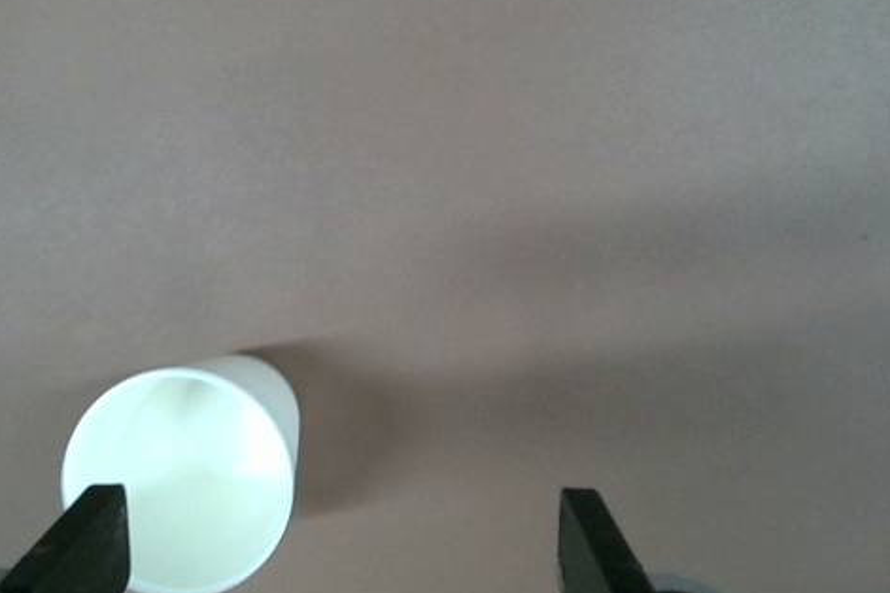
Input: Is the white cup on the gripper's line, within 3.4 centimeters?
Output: No
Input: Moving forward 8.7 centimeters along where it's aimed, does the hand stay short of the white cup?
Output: Yes
